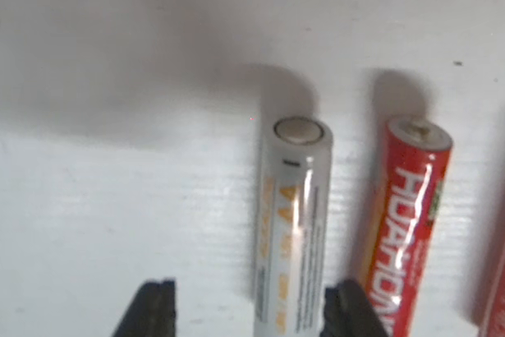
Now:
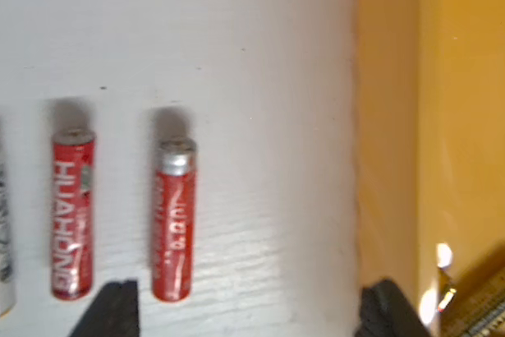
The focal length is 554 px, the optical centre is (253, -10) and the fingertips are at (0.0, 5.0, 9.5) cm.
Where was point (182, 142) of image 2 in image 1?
out of view
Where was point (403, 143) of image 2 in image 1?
out of view
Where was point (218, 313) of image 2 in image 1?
out of view
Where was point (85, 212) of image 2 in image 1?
[423, 243]
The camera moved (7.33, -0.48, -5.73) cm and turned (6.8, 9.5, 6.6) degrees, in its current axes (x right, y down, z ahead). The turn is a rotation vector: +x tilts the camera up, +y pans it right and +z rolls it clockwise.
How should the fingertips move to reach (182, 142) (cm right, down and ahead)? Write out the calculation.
Same point in image 1: out of view, so can't triangulate
Depth ~ 17.6 cm
Right of the camera ~ -2.2 cm
Down from the camera ~ 4.5 cm
Offset = (right, down, depth) - fingertips = (-2.2, 4.5, 17.6) - (0.0, 5.0, 9.5) = (-2.2, -0.5, 8.1) cm
Is that point where the fingertips would close? no
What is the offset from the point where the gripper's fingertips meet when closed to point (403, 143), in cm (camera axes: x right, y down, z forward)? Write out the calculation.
Same point in image 1: out of view, so can't triangulate
Depth ~ 14.4 cm
Right of the camera ~ 3.9 cm
Down from the camera ~ 3.7 cm
Offset = (right, down, depth) - fingertips = (3.9, 3.7, 14.4) - (0.0, 5.0, 9.5) = (3.9, -1.3, 4.9) cm
Is that point where the fingertips would close? no
